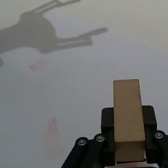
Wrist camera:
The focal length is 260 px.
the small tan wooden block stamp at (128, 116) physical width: 0.019 metres
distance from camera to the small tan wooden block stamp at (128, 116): 0.160 metres
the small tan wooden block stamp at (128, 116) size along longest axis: 0.051 metres
